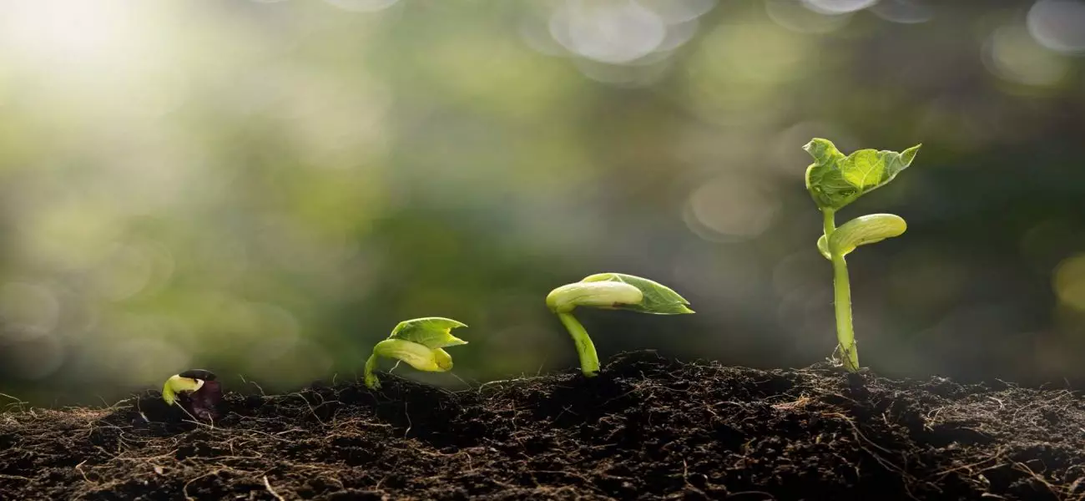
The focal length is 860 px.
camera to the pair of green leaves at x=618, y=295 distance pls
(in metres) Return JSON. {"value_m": 0.217}
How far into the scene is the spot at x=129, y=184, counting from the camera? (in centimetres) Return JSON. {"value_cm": 31.8}
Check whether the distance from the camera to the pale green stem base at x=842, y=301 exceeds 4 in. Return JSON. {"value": true}
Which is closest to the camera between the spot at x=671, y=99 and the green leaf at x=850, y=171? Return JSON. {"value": "green leaf at x=850, y=171"}
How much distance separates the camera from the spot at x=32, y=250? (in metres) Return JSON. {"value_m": 0.320}
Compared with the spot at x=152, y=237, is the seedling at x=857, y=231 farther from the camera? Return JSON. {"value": false}
